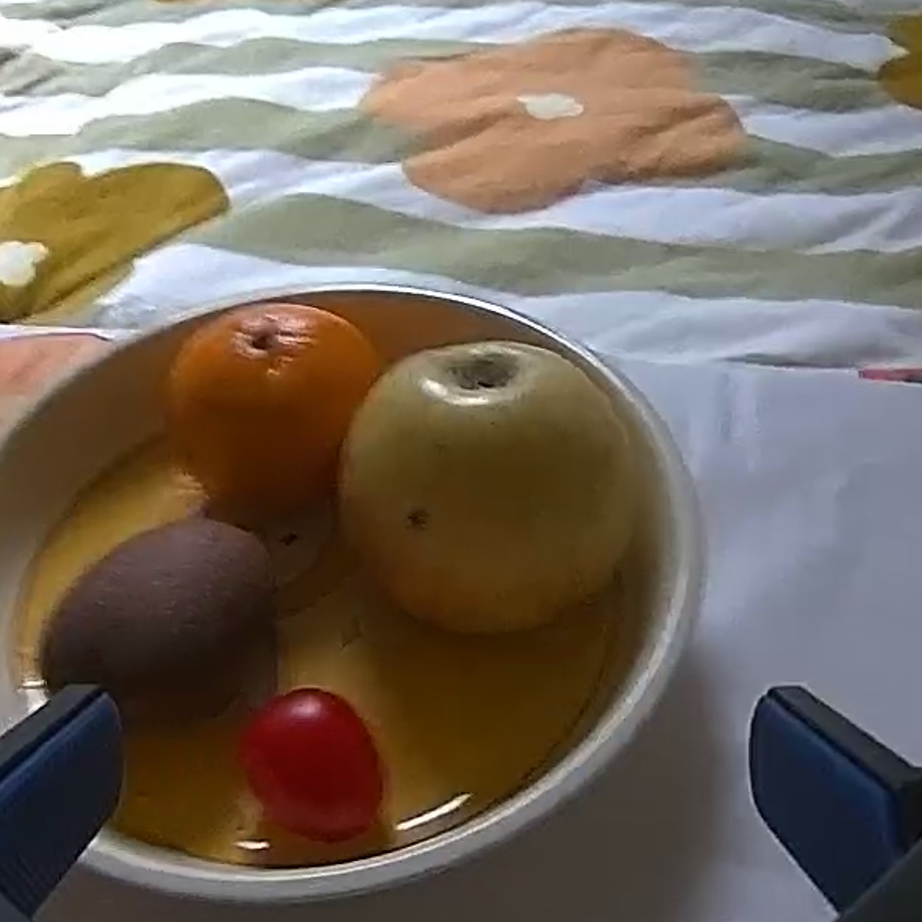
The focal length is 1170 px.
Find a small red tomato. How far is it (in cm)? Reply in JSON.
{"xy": [311, 761], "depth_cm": 24.5}
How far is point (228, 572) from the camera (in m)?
0.273
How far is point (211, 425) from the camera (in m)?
0.308
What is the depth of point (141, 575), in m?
0.272
